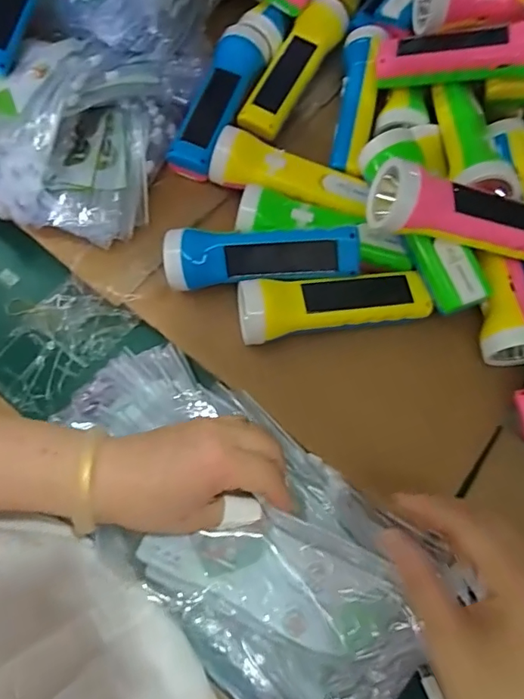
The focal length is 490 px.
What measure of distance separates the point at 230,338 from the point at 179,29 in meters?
0.30

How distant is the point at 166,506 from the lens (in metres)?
0.31

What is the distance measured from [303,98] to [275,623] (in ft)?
1.59

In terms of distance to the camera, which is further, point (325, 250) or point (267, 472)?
point (325, 250)

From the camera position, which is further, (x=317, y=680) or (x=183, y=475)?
(x=317, y=680)

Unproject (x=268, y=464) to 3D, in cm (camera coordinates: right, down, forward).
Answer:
(0.4, 7.6, 33.5)

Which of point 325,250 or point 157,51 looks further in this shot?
point 157,51

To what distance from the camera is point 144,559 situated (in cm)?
34.0

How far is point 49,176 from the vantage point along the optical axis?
0.43m

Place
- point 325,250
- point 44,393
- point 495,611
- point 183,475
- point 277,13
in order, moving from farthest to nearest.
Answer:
1. point 277,13
2. point 44,393
3. point 325,250
4. point 183,475
5. point 495,611

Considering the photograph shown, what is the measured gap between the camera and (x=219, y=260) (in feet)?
1.37

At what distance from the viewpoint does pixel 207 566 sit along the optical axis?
1.138 feet

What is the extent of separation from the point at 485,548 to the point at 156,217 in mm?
381

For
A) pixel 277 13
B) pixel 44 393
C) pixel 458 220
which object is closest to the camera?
pixel 458 220

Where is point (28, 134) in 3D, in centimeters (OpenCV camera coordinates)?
(-20.7, -19.1, 42.5)

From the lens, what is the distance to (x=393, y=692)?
1.194ft

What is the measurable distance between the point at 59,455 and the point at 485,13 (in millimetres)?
501

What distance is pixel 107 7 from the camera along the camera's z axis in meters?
0.44

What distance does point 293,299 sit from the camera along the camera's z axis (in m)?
0.40

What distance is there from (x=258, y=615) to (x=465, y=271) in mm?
296

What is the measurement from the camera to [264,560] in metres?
0.36

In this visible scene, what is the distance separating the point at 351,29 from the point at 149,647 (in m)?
0.57

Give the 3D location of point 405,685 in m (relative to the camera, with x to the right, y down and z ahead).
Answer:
(0.103, 0.240, 0.367)
